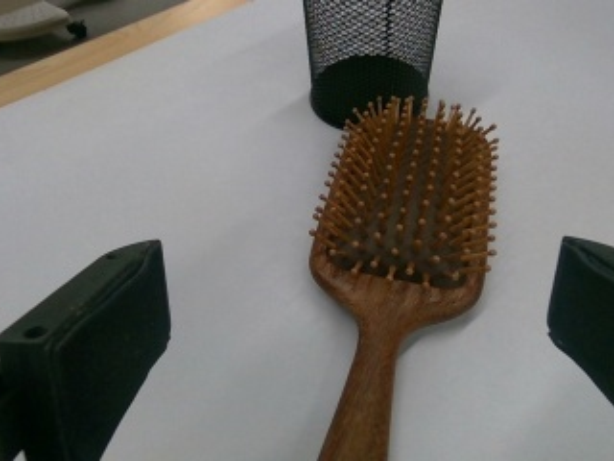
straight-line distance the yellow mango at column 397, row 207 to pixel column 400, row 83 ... Not found.
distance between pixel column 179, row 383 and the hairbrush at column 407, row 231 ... 12.3 cm.
